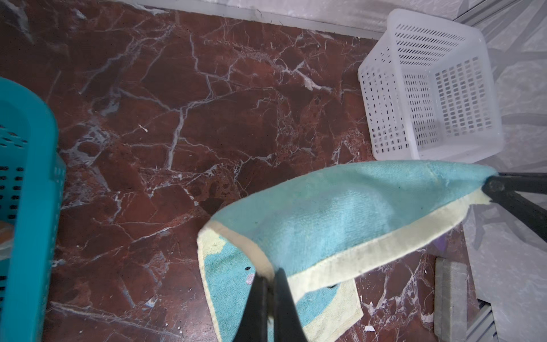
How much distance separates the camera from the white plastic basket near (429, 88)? 51.7 cm.
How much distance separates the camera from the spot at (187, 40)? 27.9 cm.
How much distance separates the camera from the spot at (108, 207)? 22.6 cm.
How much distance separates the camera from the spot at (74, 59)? 22.5 cm.
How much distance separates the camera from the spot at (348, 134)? 38.9 cm.
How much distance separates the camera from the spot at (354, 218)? 13.6 cm.
